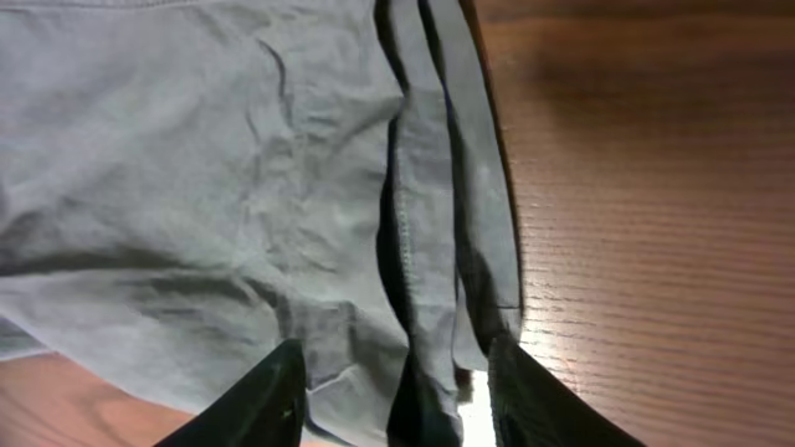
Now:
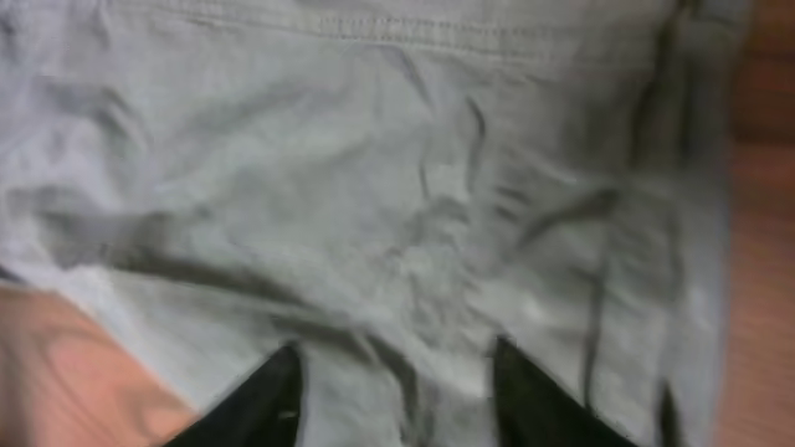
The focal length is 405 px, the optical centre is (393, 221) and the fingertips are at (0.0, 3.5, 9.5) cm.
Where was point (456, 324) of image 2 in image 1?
[296, 246]
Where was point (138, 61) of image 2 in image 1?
out of view
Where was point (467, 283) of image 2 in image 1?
[297, 208]
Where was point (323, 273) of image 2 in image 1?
[195, 232]
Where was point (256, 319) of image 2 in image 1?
[138, 288]
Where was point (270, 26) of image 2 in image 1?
[83, 6]
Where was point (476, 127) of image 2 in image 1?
[275, 66]
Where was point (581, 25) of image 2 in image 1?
out of view
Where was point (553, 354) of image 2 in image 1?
[356, 250]
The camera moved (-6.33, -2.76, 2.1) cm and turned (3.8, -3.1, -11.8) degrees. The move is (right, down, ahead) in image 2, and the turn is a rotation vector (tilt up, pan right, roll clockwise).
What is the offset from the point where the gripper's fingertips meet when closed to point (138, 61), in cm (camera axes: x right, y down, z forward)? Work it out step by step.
In image 1: out of view, so can't triangulate
Estimated depth ≈ 24.4 cm
Right of the camera ≈ -15.6 cm
Down from the camera ≈ -9.8 cm
Offset = (right, down, depth) - fingertips = (-15.6, -9.8, 24.4) - (0.0, 3.5, 9.5) = (-15.6, -13.3, 14.9) cm
Between the fingers? no
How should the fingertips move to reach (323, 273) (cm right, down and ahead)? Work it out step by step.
In image 1: (195, 232)
Lens distortion: small
Corrected for the turn = (195, 232) rotated by (-3.8, 3.1, 11.8) degrees = (220, 221)
Disparity in x = 220 - 323 = -103 px
Pixels from centre = 220 - 393 = -173 px
Depth = (focal length · move right - pixels from centre · move ahead) / disparity = (405 · (-6.33) - (-173) · 2.1) / (-103) = (-2563.65 - (-363.3)) / (-103) = -2200.35 / (-103) = 21.4 cm
Right of the camera = (x - centre x) · depth / focal length = (323 - 393) · 21.4 / 405 = -3.7 cm
Down from the camera = (y - centre y) · depth / focal length = (273 - 221) · 21.4 / 405 = 2.7 cm
Offset = (right, down, depth) - fingertips = (-3.7, 2.7, 21.4) - (0.0, 3.5, 9.5) = (-3.7, -0.8, 11.9) cm
Between the fingers? no
